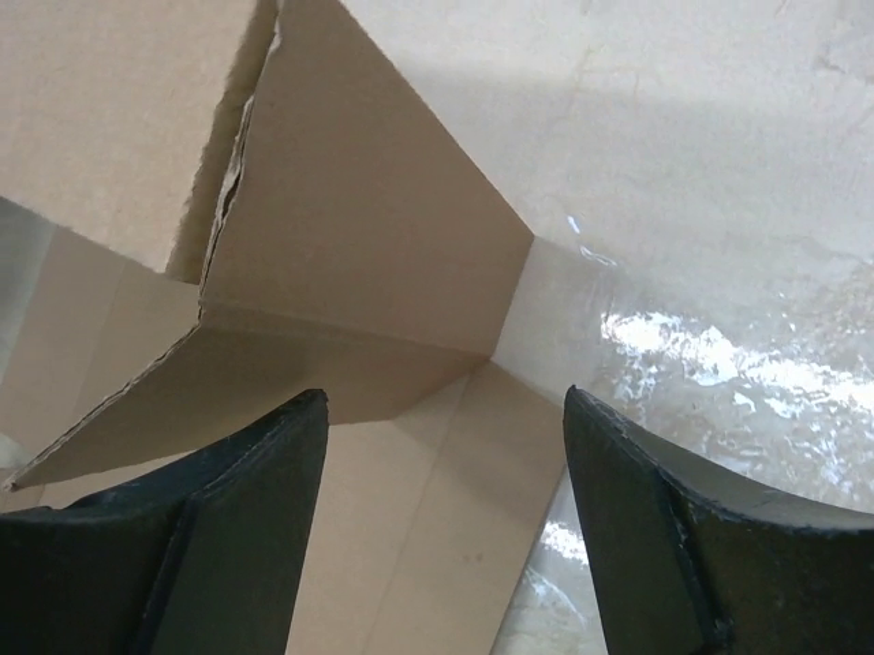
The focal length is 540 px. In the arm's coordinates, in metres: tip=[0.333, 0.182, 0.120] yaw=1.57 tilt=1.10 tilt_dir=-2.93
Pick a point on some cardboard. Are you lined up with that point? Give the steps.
Cardboard: at (365, 253)
Where the gripper would land if it went straight down: (529, 413)
Gap right in the picture ≈ -0.008 m
Gap up in the picture ≈ 0.034 m
Picture right, in the arm's axes = (cos(yaw), sin(yaw)) = (cos(1.57), sin(1.57)) = (0.001, 1.000)
Picture up, in the arm's axes = (-sin(yaw), cos(yaw)) = (-1.000, 0.001)
Move = gap right × picture right + gap up × picture up = -0.008 × (0.001, 1.000) + 0.034 × (-1.000, 0.001) = (-0.034, -0.008) m
Target = tip + move = (0.333, 0.182) + (-0.034, -0.008) = (0.299, 0.174) m
Distance to move = √((-0.034)² + (-0.008)²) = 0.035 m
Lined up (within 0.02 m)? 0.035 ≥ 0.02, so no
